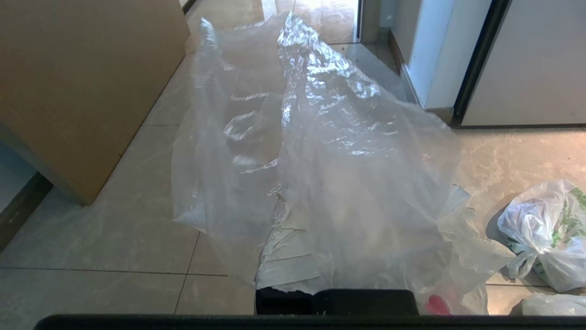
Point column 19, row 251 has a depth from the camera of 0.869 metres.
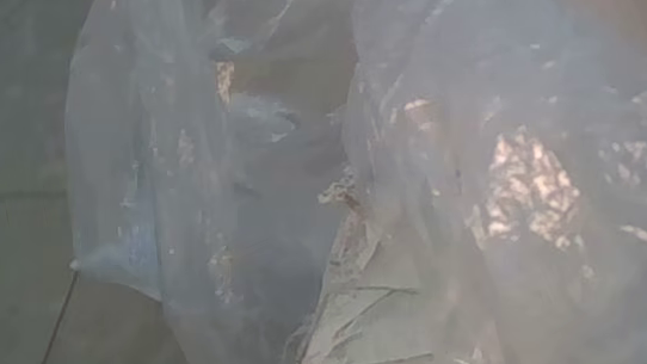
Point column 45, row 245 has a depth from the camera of 0.964 metres.
